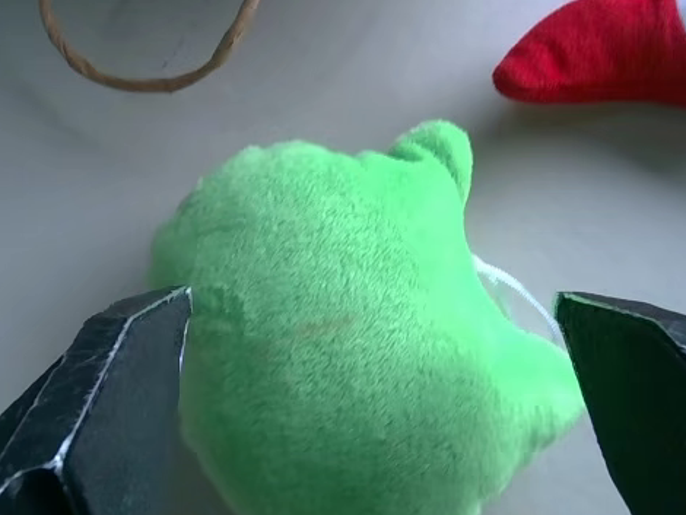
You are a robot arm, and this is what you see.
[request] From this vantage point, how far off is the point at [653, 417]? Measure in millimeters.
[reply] 78
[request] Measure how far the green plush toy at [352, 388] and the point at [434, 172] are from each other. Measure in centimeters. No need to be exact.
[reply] 6
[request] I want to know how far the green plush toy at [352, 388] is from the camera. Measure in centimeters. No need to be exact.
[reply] 11
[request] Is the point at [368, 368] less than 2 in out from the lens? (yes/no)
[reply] no
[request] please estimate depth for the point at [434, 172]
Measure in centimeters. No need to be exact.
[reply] 14
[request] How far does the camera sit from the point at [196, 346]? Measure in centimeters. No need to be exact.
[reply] 11
